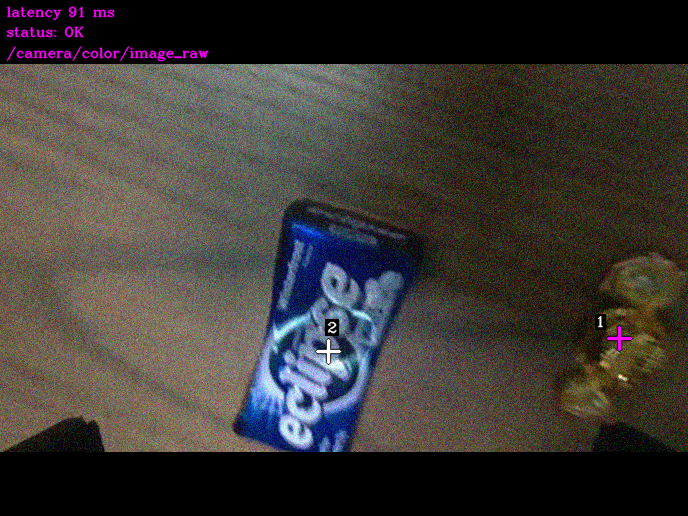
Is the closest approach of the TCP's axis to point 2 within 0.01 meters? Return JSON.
{"value": false}

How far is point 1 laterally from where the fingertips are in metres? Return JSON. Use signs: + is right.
{"right_m": 0.074}

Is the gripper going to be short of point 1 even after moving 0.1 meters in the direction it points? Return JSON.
{"value": false}

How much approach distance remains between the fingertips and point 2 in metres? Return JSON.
{"value_m": 0.047}

